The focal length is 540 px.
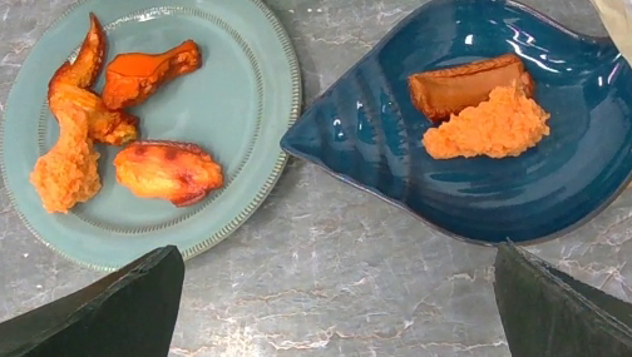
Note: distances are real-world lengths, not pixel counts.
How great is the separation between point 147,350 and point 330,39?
11.78 inches

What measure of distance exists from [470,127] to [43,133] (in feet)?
0.976

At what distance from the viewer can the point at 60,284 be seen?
0.376 m

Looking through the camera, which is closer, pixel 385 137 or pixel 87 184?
pixel 385 137

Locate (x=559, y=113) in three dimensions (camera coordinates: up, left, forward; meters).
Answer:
(0.039, -0.145, 0.316)

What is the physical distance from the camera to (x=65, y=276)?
0.376 m

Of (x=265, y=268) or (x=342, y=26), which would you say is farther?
(x=342, y=26)

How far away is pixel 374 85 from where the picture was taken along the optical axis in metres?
0.343

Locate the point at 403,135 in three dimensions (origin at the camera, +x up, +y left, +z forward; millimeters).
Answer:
(27, -55, 340)

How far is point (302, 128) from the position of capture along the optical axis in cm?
33.7

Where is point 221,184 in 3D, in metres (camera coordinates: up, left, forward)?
(-0.004, 0.060, 0.353)

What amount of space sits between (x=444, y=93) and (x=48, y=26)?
32.0cm

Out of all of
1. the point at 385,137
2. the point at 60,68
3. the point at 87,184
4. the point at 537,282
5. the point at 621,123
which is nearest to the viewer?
the point at 537,282

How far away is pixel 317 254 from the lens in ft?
1.126

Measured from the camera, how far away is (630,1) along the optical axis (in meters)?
0.231

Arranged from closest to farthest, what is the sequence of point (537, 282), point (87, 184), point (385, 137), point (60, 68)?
point (537, 282) < point (385, 137) < point (87, 184) < point (60, 68)

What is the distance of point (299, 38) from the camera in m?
0.390

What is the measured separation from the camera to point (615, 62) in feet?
1.003

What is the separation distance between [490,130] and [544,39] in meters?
0.072

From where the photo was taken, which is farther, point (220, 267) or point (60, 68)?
point (60, 68)

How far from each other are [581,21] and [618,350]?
325 millimetres

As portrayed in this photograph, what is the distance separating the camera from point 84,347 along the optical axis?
95 mm

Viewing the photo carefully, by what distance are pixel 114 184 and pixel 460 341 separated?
9.76 inches
